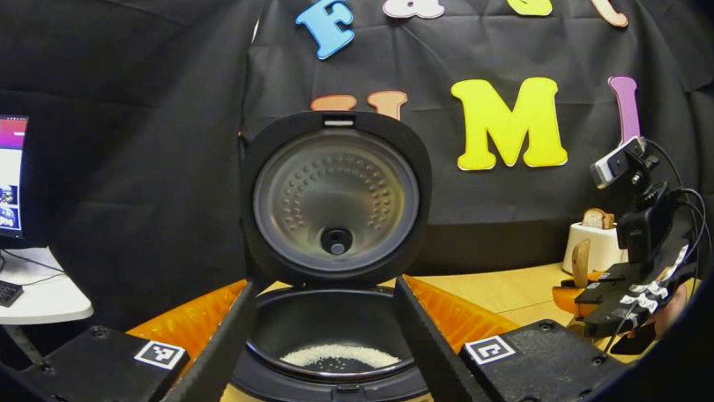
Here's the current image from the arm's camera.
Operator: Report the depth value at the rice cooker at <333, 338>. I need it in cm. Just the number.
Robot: 32.6
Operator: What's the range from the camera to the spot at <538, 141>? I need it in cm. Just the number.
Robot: 62.6
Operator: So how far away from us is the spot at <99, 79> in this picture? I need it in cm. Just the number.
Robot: 43.0
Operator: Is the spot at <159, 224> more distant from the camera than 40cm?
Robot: yep
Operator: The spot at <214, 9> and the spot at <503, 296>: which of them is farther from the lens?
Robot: spot at <214, 9>
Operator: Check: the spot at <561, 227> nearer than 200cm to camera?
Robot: yep
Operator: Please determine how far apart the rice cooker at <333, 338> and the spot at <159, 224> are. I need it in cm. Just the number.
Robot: 68.2
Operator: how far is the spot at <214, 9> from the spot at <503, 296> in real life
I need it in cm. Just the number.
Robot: 133.9
